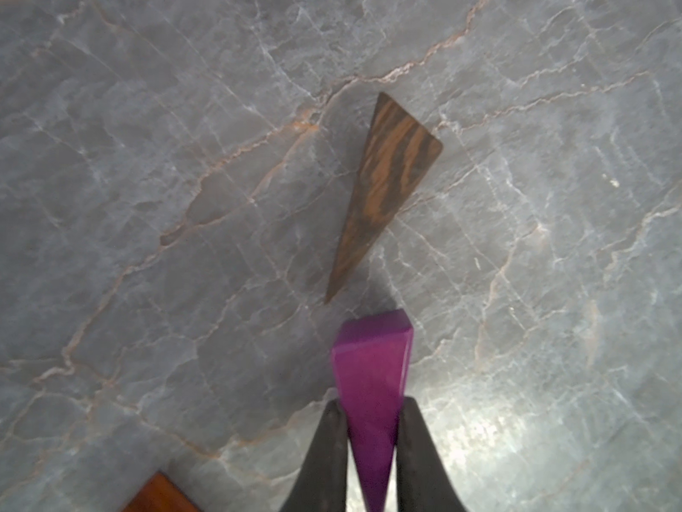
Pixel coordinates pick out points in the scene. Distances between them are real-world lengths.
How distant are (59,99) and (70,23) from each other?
0.091ft

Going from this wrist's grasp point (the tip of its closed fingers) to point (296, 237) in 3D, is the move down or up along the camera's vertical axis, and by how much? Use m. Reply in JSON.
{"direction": "up", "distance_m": 0.056}

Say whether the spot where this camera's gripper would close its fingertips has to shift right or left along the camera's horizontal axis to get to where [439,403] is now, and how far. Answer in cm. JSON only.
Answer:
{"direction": "right", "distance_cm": 3.3}

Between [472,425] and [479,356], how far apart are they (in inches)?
1.06

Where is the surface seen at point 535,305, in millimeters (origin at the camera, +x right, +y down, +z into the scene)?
(83, 20, 116)

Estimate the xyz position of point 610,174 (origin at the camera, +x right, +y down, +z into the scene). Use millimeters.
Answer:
(118, -33, 116)

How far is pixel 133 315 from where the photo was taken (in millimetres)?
117

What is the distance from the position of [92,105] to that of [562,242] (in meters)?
0.20

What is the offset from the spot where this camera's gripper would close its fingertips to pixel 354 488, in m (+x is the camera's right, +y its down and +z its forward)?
(-0.002, 0.037, 0.019)

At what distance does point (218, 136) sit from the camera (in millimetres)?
117

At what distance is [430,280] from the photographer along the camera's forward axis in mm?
116

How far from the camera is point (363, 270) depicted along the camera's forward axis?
4.57 inches

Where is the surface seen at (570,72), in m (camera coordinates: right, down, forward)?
(0.100, -0.075, 0.116)

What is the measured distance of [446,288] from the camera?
0.381 feet

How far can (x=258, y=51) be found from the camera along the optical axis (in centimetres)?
11.7

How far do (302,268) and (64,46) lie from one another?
12.0 centimetres

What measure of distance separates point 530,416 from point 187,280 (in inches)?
5.88

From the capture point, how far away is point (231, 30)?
0.12 metres

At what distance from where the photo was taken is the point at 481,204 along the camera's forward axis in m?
0.12

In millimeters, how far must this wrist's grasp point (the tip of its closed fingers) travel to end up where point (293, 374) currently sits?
34

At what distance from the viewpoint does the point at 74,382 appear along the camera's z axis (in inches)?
4.62
